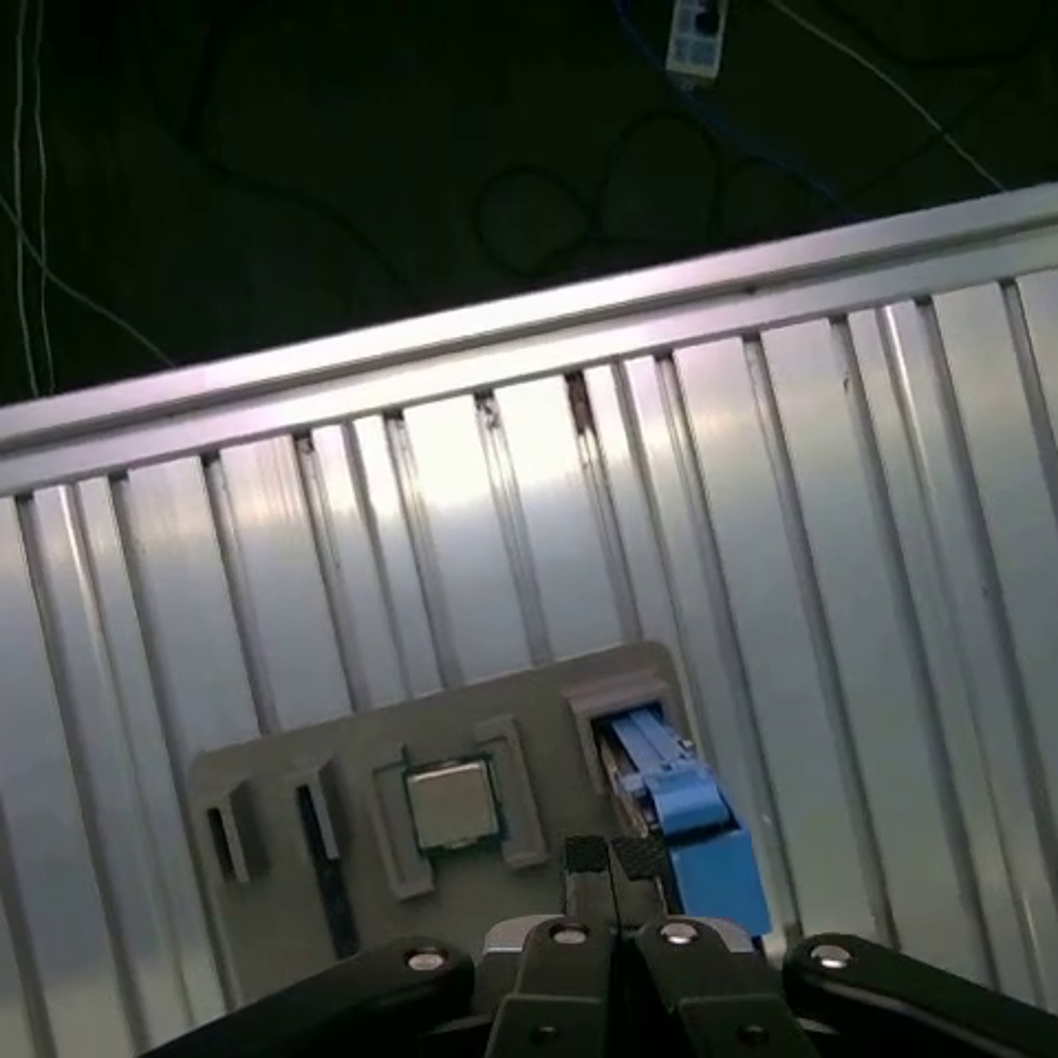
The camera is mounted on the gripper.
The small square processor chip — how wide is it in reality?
Approx. 3.4 cm.

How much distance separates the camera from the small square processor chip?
Approx. 35.2 cm.

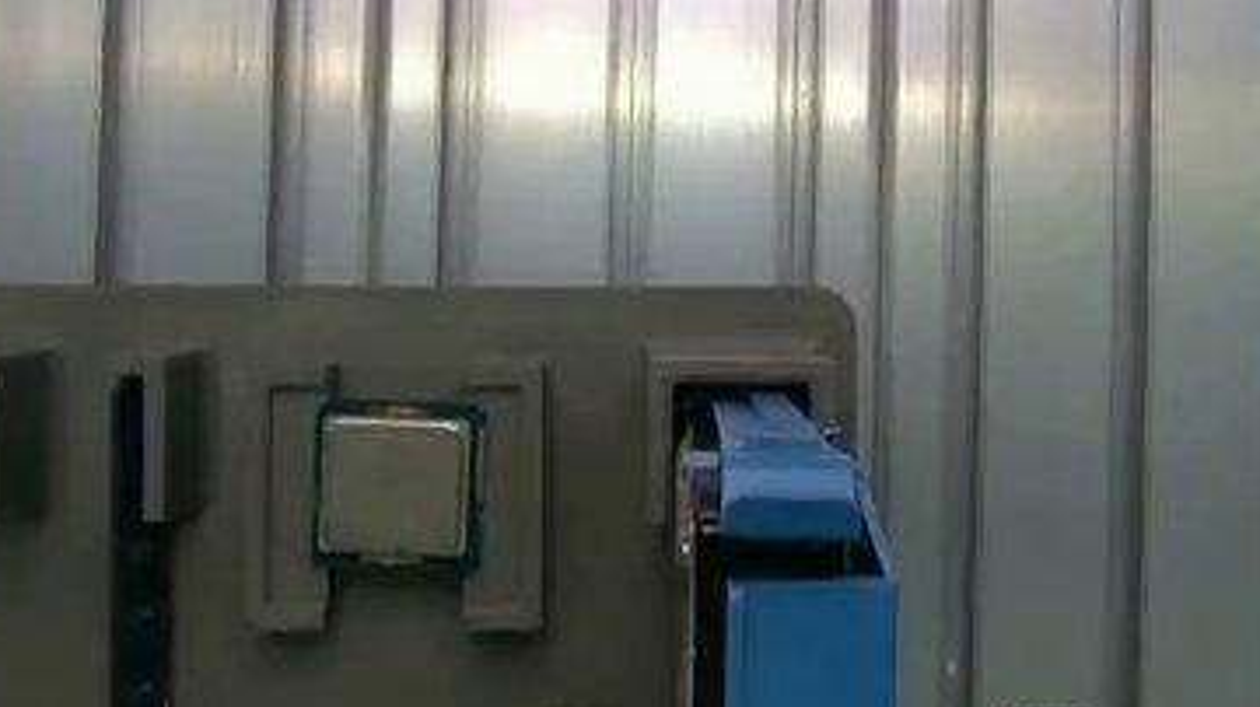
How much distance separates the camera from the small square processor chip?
Approx. 30.3 cm.

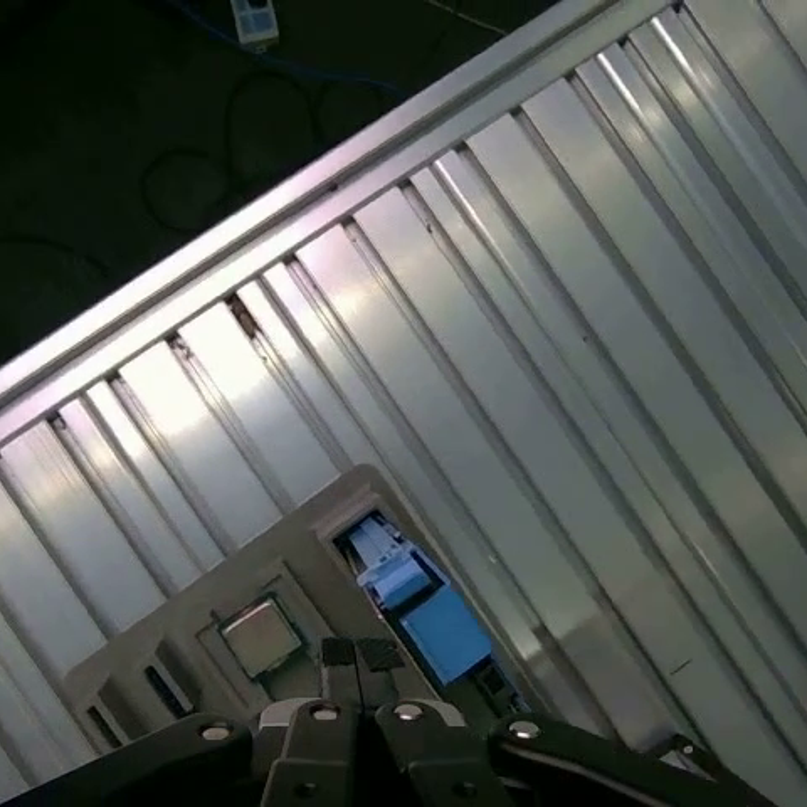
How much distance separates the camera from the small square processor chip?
Approx. 35.2 cm.

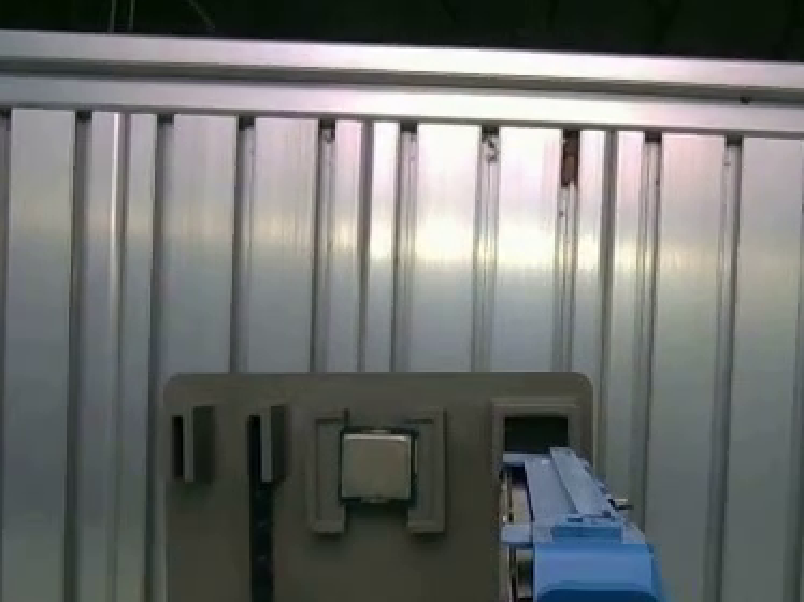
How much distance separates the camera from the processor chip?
Approx. 40.1 cm.

